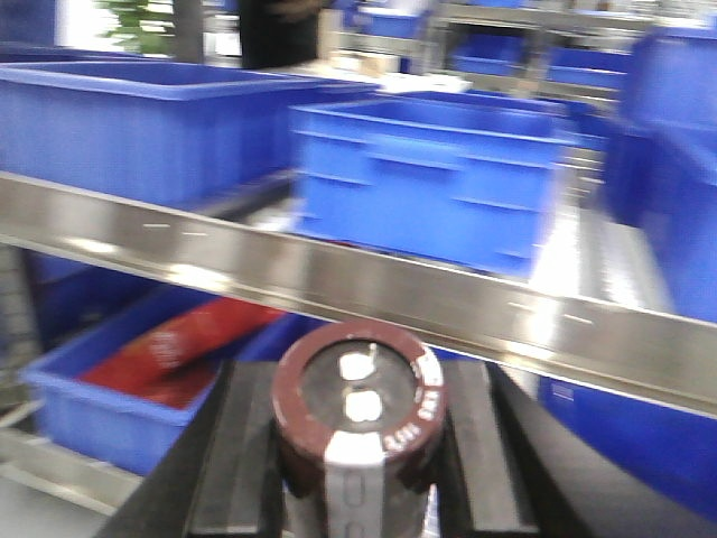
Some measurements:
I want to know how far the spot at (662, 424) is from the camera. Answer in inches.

41.5in.

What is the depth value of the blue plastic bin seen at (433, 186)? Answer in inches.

25.2in.

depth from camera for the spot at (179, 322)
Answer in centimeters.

126.3cm.

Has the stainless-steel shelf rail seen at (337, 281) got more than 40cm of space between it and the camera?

Yes.

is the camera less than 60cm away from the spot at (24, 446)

No.

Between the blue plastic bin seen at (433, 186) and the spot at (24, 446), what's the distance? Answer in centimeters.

96.9cm.

